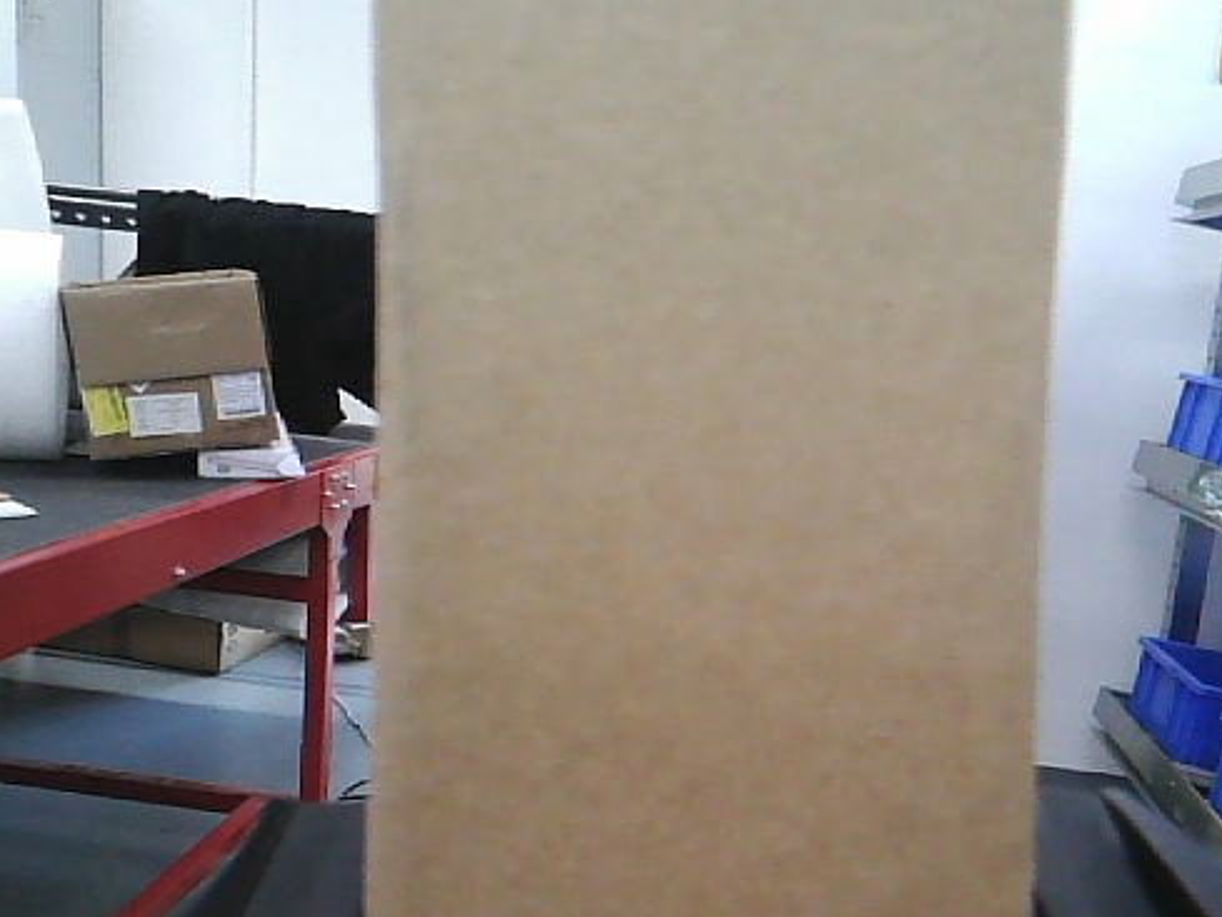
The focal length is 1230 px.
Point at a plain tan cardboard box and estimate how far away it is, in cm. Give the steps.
Location: (718, 583)
Edges: (379, 575), (1039, 583)
Span in the image = sqrt((1039 - 379)^2 + (583 - 575)^2) = 660 px
True span: about 4.3 cm
Distance from the camera = focal length * true span / span in the image = 1230 * 4.3 / 660 = 8.0 cm
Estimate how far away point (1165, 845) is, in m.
0.093
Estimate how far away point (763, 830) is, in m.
0.082
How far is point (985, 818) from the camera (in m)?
0.082
